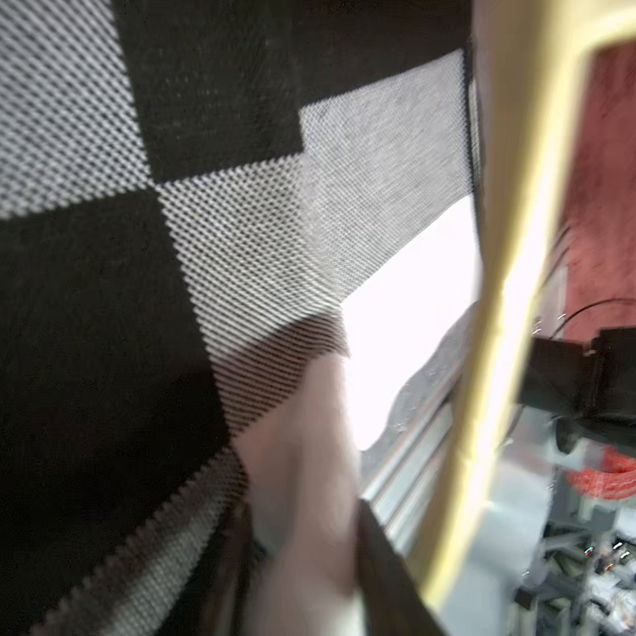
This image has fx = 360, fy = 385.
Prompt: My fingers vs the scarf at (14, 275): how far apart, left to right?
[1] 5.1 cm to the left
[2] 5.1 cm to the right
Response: [1]

